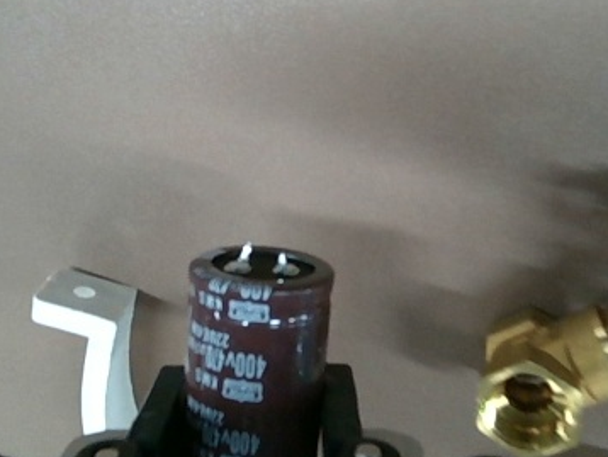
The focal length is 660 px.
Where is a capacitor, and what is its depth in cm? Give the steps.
Pixel: (258, 364)
Edge pixels: (186, 365), (321, 378)
Span in the image = √((321 − 186)² + (378 − 365)²) = 136 px
Real span ≈ 2.8 cm
Depth = focal length × real span / span in the image = 660 × 2.8 / 136 = 13.6 cm
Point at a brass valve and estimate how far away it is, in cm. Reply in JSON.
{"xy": [578, 364], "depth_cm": 16.0}
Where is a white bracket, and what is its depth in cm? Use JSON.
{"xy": [87, 325], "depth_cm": 18.5}
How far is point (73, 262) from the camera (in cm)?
20.8
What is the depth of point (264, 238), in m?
0.20
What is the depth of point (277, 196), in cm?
19.2
